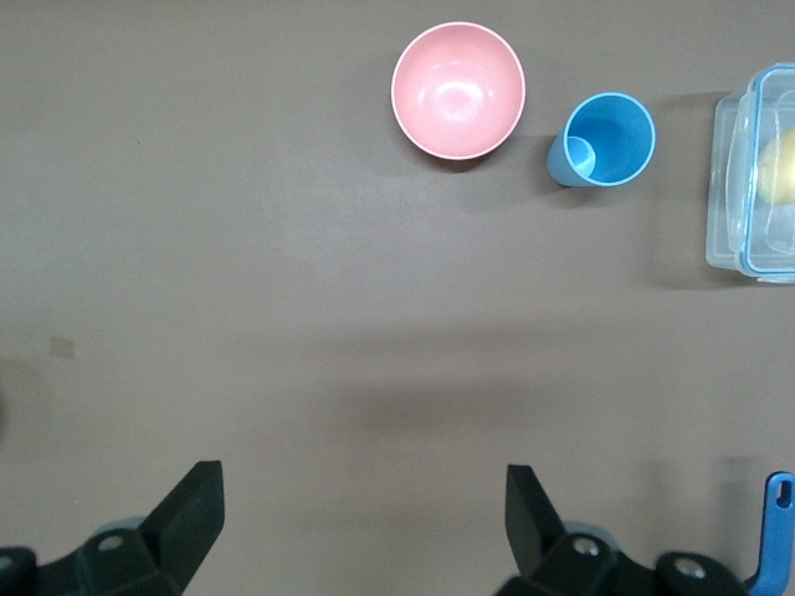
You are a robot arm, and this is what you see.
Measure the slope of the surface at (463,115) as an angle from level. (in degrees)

6 degrees

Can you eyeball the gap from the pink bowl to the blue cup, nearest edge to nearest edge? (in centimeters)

4 cm

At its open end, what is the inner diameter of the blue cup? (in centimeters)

8 cm

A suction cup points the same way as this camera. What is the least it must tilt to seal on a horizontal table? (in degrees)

5 degrees

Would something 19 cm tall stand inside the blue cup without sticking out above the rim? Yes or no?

No

